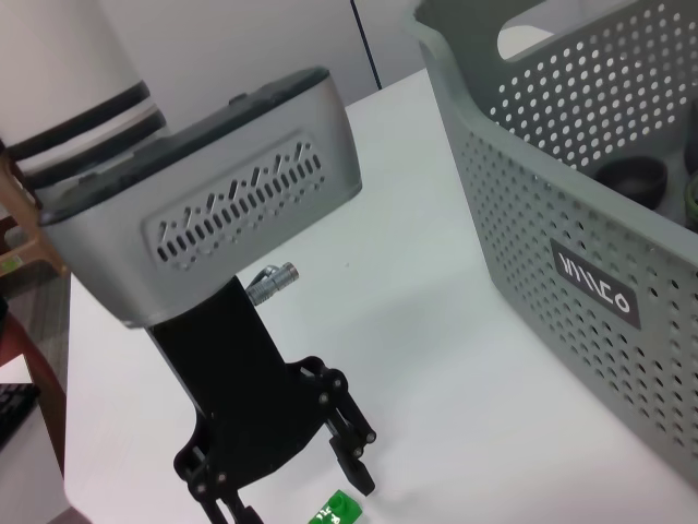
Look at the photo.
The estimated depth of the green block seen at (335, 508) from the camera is 14.1 inches.
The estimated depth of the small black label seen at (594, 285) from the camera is 11.5 inches.
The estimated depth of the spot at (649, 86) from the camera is 18.1 inches.
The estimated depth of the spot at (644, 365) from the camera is 11.3 inches.
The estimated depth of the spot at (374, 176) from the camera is 25.0 inches.
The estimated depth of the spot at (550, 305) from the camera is 13.9 inches.
